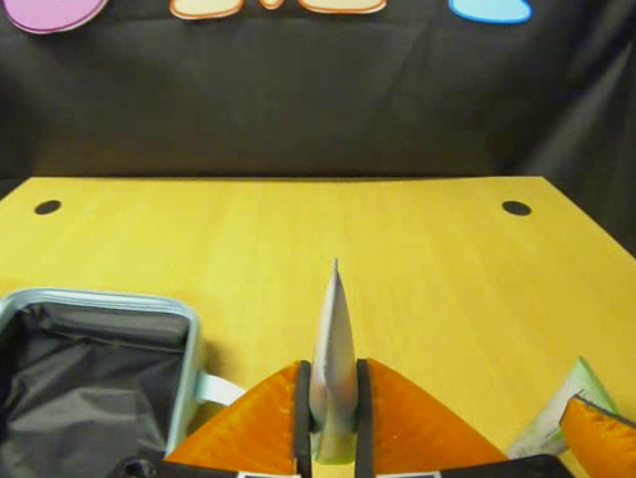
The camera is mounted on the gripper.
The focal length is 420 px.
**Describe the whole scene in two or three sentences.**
A gripper with orange fingers is over a yellowish wood-toned table, with a slim pale pointed object between its fingers. An open case with a dark lining and pale blue edging sits on the left, and a pale item with green edging lies on the right beside another orange piece. A black cloth with colourful printed shapes hangs behind the table.

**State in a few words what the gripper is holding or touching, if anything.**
A slim, pale, pointed object

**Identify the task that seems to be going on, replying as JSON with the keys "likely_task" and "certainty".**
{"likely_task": "picking up items from the table and packing them into the open case", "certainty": "moderate"}

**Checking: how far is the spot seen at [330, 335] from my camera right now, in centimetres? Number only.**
11.3

